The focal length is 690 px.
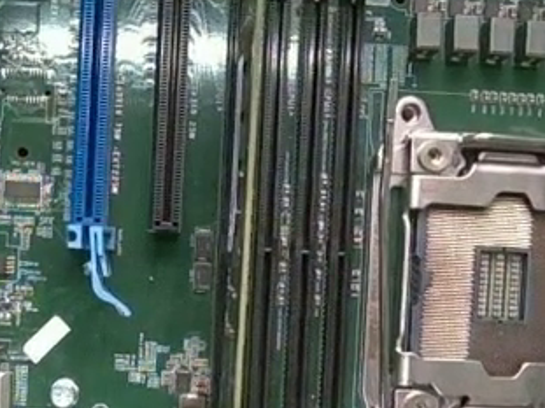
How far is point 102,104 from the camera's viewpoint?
185 mm

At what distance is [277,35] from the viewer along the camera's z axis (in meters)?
0.196

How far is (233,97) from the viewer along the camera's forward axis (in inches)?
7.65

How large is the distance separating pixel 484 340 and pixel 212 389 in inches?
3.07

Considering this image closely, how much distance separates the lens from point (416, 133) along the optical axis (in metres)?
0.199

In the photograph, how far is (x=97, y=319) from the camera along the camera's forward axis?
185mm

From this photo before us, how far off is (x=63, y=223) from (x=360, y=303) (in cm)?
8.5

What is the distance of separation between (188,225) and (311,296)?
1.55 inches

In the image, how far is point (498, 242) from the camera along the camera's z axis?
0.201m

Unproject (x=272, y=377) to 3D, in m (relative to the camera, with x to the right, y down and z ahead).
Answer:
(0.000, 0.048, 0.188)

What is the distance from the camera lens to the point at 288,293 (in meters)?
0.192

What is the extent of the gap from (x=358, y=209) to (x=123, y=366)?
3.11 inches

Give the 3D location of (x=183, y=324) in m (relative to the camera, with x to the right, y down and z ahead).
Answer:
(-0.025, 0.034, 0.189)

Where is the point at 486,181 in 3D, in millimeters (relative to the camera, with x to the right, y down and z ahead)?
(59, -6, 199)

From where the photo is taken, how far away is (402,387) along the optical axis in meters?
0.192

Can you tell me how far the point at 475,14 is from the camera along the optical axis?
0.207 m

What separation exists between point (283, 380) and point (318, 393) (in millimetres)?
11
